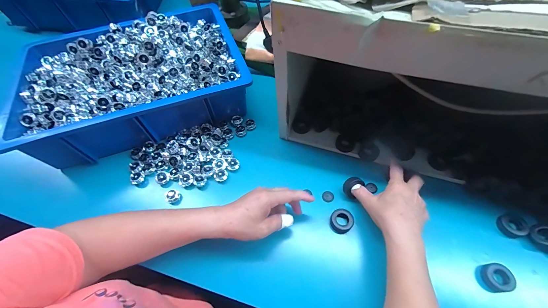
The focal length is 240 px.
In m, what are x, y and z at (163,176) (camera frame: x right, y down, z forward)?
(-0.217, 0.044, 0.464)

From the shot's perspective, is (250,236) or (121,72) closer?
(250,236)

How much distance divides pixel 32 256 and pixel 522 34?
559mm

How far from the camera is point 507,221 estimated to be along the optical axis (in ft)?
1.337

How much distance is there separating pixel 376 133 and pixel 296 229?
244 mm

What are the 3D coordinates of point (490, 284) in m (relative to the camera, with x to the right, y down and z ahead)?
(0.328, 0.197, 0.359)

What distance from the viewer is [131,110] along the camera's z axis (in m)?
0.430

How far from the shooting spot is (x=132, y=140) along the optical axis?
0.507m

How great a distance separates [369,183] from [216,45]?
1.466 feet

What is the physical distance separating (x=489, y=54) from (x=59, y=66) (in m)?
0.805

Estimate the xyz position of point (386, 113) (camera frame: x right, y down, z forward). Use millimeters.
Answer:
(218, -79, 461)

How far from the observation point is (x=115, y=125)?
0.444 m

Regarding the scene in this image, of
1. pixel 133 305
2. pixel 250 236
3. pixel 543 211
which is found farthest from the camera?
pixel 543 211

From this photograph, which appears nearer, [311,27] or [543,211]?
[311,27]

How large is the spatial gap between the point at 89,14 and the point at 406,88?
0.965 meters

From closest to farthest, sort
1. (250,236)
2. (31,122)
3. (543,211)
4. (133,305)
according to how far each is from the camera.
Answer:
(133,305) → (250,236) → (543,211) → (31,122)

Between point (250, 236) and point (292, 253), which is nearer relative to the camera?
point (250, 236)

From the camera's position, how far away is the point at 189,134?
516mm

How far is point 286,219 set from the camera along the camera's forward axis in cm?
37.4

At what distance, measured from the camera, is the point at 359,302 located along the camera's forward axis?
13.83 inches

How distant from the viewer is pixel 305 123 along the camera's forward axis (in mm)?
509

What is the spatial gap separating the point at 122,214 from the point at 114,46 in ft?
1.428

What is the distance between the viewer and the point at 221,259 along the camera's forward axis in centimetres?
38.3
